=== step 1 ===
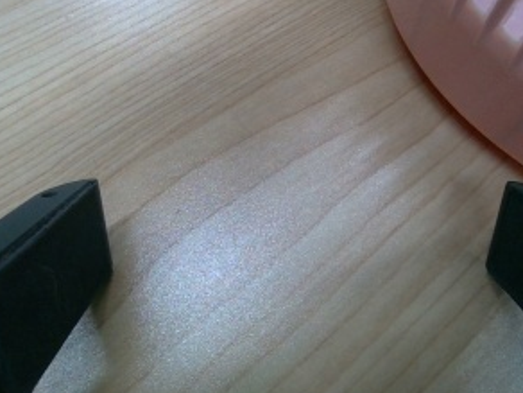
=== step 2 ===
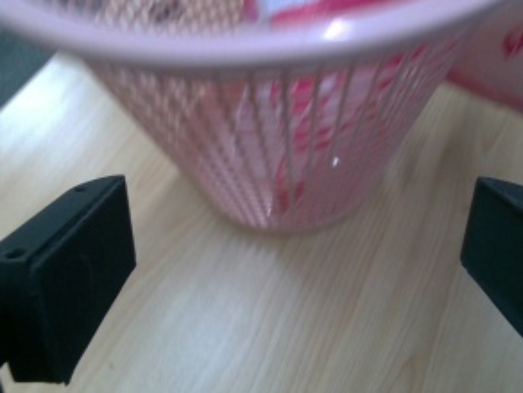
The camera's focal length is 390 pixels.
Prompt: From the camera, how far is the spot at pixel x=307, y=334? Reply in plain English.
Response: 31.4 cm or so.

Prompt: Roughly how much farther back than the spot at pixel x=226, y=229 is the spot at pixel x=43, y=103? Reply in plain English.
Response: Around 9.6 cm deeper.

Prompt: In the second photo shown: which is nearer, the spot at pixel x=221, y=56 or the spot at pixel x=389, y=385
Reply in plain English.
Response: The spot at pixel x=221, y=56 is the nearer one.

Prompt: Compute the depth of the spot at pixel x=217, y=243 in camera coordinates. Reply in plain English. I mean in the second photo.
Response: Estimated at 35.7 cm.

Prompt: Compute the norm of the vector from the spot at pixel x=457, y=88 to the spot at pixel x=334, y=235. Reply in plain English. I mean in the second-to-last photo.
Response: Just about 6.1 cm.

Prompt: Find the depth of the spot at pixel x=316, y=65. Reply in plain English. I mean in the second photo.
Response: About 12.5 cm.

